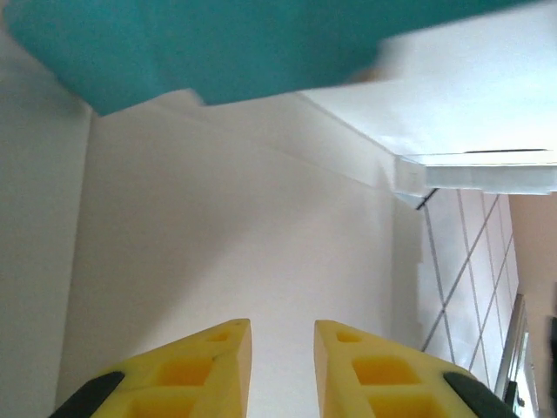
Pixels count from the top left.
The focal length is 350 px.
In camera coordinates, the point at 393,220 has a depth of 23.3cm.
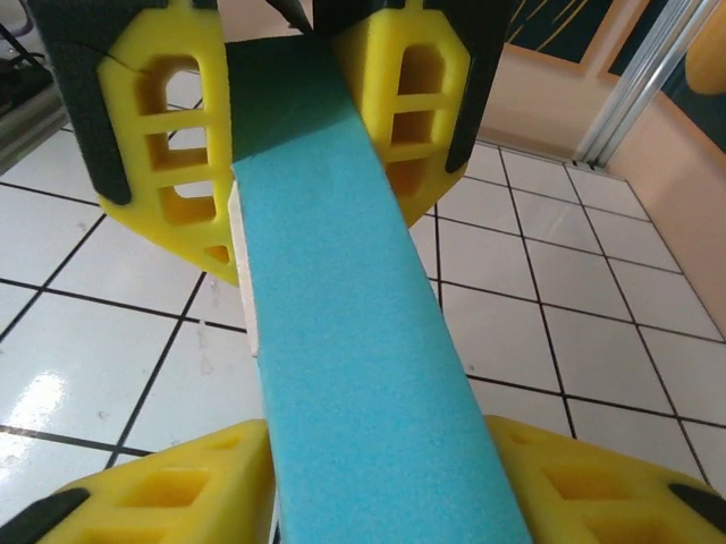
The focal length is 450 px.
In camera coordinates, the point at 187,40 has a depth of 7.1cm.
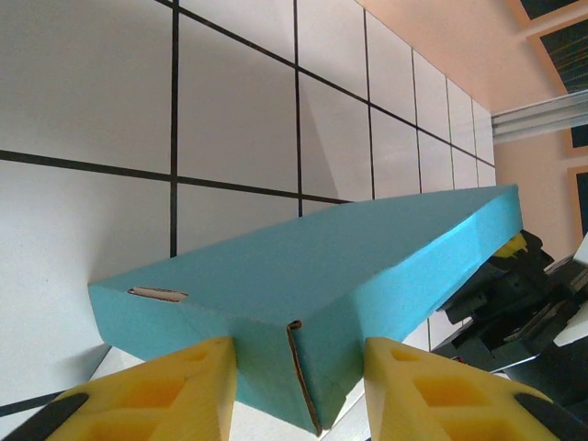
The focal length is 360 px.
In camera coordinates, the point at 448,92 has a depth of 50.0cm.
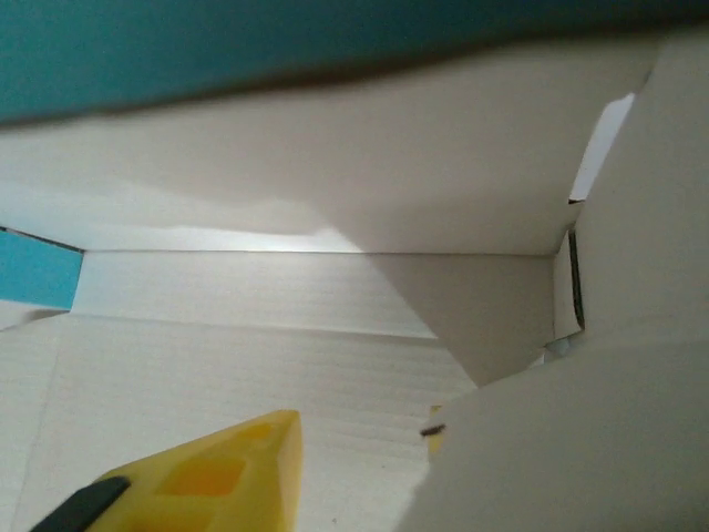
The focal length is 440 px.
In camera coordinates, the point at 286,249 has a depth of 15.8cm.
